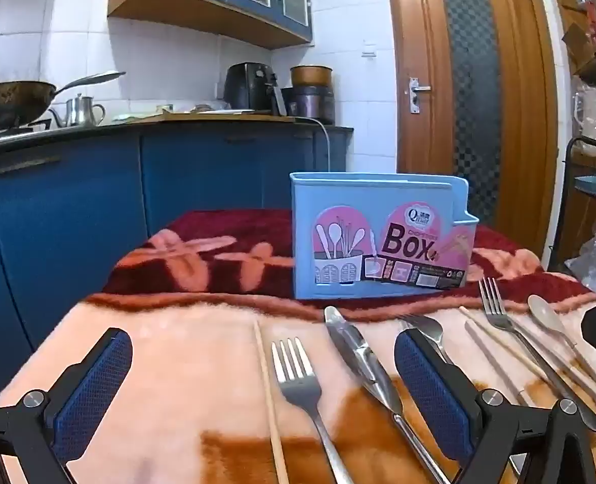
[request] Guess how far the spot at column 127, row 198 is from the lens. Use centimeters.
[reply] 65.9 cm.
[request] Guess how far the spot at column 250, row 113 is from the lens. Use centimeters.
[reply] 96.6 cm.
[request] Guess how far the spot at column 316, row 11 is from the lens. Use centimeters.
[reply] 148.5 cm.
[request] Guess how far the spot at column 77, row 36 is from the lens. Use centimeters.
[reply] 76.1 cm.
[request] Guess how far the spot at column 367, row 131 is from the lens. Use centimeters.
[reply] 160.0 cm.
